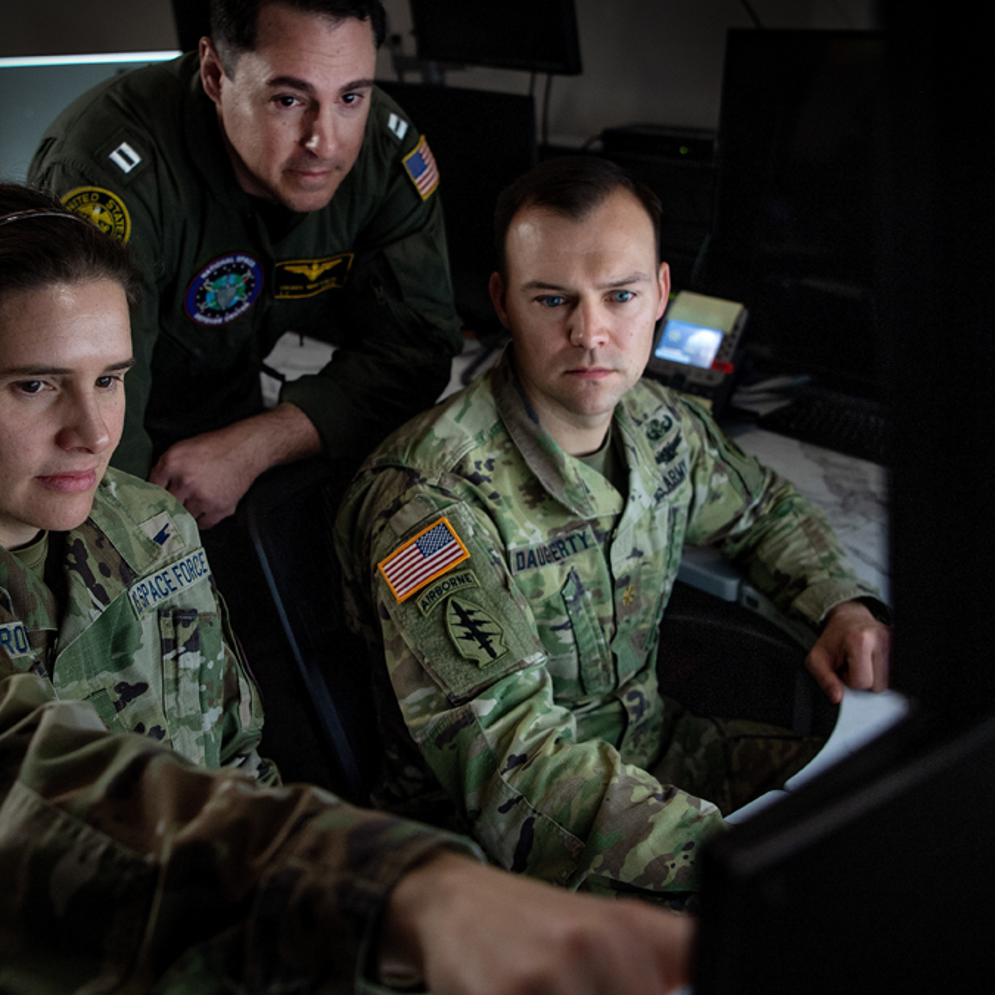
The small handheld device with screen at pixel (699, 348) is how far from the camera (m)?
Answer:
2.255
